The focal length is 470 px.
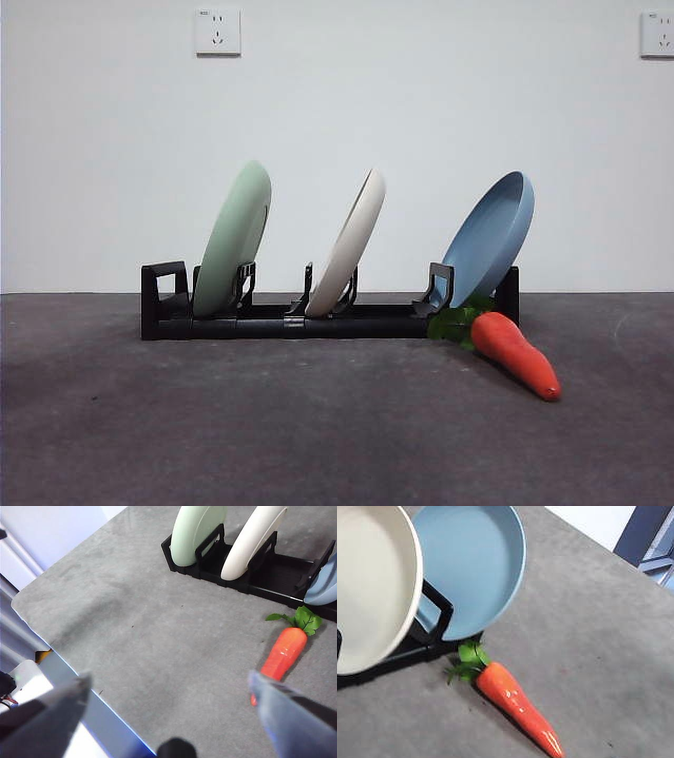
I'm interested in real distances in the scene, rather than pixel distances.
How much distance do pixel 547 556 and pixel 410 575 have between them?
0.555 meters

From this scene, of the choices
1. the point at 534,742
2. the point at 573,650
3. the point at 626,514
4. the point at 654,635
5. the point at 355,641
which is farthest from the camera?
the point at 626,514

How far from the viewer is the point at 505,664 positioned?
659 millimetres

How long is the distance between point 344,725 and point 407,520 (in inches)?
8.68

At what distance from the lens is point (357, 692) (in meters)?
0.518

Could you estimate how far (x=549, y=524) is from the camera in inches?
45.09

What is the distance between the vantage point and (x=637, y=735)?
2.071 feet

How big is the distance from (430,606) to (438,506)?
13.4cm

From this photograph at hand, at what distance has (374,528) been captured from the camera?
1.714 feet

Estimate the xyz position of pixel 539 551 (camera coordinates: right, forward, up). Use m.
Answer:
(0.068, 1.005, 0.163)

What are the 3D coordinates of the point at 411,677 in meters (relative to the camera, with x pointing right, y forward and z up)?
(-0.115, 0.570, -0.055)

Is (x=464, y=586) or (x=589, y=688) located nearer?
(x=464, y=586)

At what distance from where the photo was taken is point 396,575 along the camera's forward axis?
0.499 m

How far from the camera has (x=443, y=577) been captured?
25.01 inches

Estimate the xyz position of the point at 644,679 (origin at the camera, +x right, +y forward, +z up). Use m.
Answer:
(0.209, 0.744, -0.073)

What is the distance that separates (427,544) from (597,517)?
3.601 feet

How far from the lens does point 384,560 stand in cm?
51.3

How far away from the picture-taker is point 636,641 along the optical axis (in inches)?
32.70

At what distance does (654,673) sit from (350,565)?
493 millimetres

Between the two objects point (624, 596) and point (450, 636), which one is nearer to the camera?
point (450, 636)

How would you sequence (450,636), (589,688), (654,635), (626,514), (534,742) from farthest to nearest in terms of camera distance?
1. (626,514)
2. (654,635)
3. (589,688)
4. (450,636)
5. (534,742)

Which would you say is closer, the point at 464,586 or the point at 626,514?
the point at 464,586

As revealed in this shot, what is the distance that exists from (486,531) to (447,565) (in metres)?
0.068
